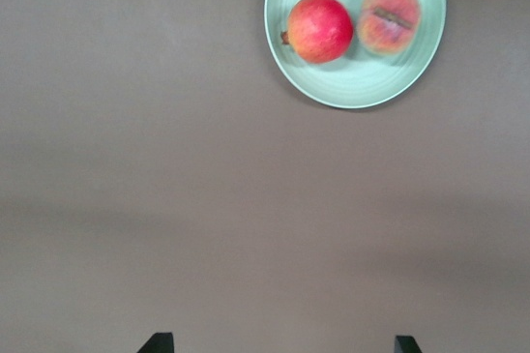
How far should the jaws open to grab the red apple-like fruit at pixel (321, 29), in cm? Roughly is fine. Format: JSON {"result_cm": 8}
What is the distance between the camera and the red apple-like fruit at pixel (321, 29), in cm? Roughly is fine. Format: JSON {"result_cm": 44}
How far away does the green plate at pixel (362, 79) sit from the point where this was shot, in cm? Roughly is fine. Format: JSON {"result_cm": 51}
